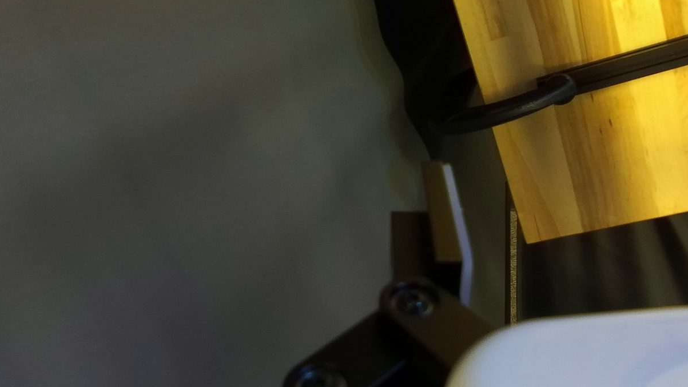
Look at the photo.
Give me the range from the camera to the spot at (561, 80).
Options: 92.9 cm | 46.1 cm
46.1 cm
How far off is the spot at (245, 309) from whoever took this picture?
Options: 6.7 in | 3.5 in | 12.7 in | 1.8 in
12.7 in
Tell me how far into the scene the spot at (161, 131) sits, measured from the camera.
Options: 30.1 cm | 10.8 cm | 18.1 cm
30.1 cm
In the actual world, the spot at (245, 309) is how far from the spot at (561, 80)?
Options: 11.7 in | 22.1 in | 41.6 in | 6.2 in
11.7 in
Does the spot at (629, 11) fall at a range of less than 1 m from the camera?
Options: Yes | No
Yes
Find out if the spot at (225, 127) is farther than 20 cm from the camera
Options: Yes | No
Yes
